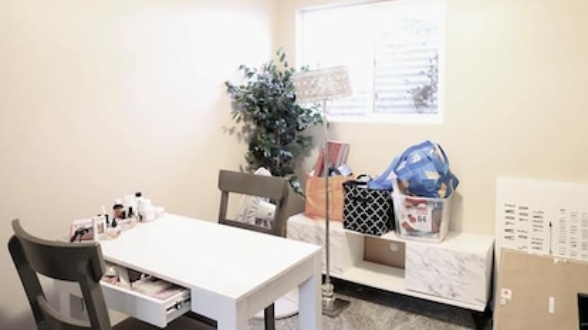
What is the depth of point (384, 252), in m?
3.002
